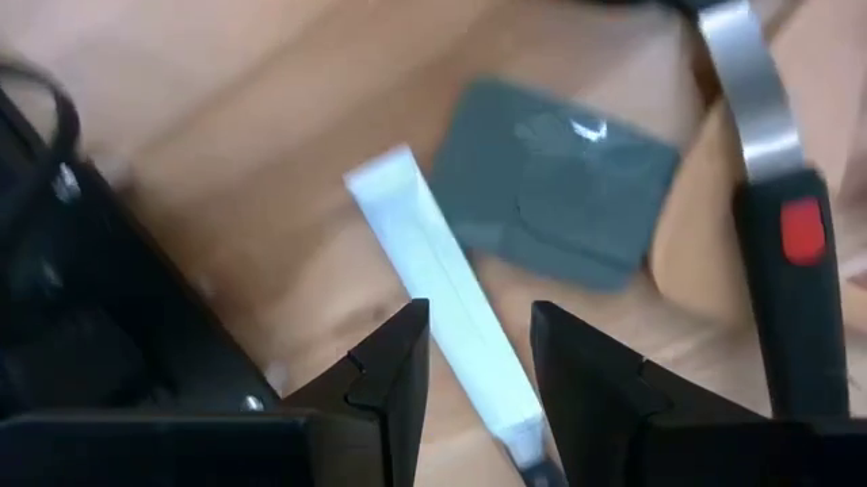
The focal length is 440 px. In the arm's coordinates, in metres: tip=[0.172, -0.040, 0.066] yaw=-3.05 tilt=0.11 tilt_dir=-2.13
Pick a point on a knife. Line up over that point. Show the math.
Knife: pixel (440, 292)
Where the gripper would land: (449, 247)
Error right in the picture ≈ -0.004 m
Error up in the picture ≈ -0.021 m
Picture right, in the arm's axes = (cos(yaw), sin(yaw)) = (cos(-3.05), sin(-3.05)) = (-0.996, -0.091)
Picture up, in the arm's axes = (-sin(yaw), cos(yaw)) = (0.091, -0.996)
Move = error right · picture right + error up · picture up = -0.004 · (-0.996, -0.091) + (-0.021) · (0.091, -0.996) = (0.002, 0.021) m
New position = tip + move = (0.172, -0.040) + (0.002, 0.021) = (0.174, -0.019) m
Distance to move = √(0.002² + 0.021²) = 0.021 m
Lined up before moving (within 0.02 m)? 0.021 ≥ 0.02, so no
